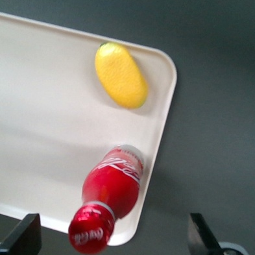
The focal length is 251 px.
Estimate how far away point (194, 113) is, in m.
0.33
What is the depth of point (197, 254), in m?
0.12
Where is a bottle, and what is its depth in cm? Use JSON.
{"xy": [110, 194], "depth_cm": 20.6}
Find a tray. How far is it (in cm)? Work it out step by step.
Position in the image: (13, 125)
Opposite edges: (4, 215), (49, 25)
Size in the image = sqrt((49 - 4)**2 + (215 - 25)**2) = 195 px
Real size ~ 27.7 cm
Depth = focal length * real size / size in the image = 251 * 27.7 / 195 = 35.7 cm
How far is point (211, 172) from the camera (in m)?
0.33
